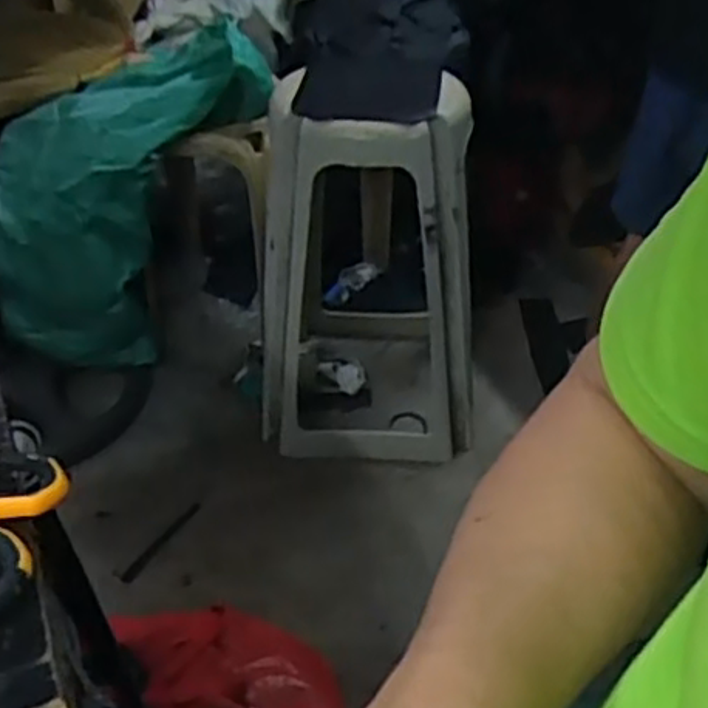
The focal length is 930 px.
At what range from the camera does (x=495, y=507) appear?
0.337m

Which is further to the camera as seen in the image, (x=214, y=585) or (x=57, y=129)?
(x=57, y=129)

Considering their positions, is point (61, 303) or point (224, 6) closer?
point (61, 303)

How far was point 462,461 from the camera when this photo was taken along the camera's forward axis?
1499mm

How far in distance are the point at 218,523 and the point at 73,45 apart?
1002 millimetres

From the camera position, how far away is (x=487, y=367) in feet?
5.443

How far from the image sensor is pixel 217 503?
145.1 centimetres

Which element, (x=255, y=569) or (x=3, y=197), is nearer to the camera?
(x=255, y=569)

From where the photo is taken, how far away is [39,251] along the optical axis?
1.500 meters

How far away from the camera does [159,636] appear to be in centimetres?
103.0

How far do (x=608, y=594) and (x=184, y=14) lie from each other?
1932mm

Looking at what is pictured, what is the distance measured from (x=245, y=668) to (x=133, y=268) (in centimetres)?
81.4

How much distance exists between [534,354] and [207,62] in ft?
2.507

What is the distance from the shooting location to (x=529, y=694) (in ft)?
0.891

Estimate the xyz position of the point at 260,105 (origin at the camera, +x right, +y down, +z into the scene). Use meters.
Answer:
(-0.146, -0.390, 1.492)

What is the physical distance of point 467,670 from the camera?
0.873 feet

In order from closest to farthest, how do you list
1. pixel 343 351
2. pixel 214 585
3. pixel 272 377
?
pixel 214 585 < pixel 272 377 < pixel 343 351

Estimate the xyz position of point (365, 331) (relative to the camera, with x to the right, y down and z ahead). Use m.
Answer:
(0.022, -0.041, 1.741)

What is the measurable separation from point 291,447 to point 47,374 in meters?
0.459

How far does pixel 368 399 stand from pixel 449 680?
53.58 inches

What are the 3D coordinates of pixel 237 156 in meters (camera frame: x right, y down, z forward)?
(-0.190, -0.323, 1.558)

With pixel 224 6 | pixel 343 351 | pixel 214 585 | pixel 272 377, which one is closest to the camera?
pixel 214 585

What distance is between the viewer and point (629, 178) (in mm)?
1076
